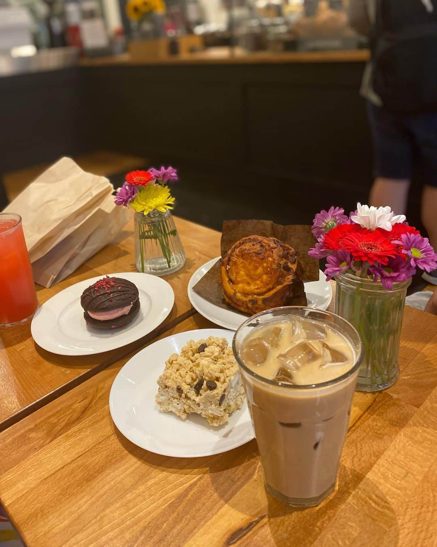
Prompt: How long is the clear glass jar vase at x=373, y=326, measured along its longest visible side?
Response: 9.8 centimeters

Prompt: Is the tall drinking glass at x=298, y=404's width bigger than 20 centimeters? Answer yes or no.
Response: no

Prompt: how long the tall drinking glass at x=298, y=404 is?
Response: 15.4 centimeters

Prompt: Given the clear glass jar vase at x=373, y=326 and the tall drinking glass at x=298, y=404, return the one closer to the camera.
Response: the tall drinking glass

